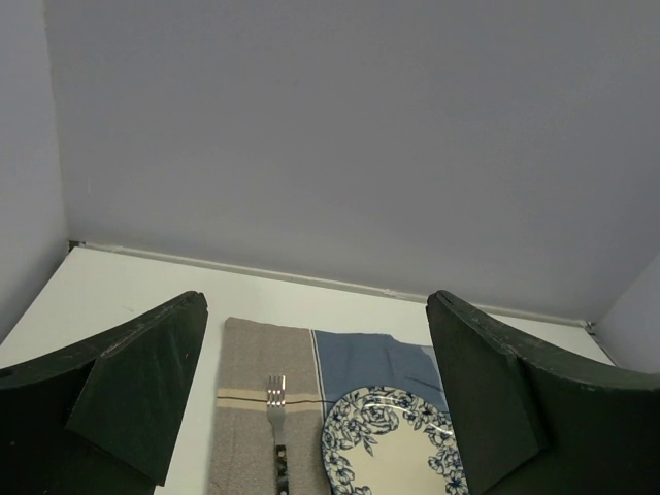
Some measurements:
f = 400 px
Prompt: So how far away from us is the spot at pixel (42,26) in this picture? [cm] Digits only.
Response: 53

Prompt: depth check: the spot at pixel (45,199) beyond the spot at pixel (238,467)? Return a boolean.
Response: True

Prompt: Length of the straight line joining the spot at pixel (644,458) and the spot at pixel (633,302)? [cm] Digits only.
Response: 108

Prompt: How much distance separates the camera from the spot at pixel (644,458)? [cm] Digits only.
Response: 5

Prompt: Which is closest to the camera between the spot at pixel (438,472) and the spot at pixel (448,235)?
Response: spot at pixel (438,472)

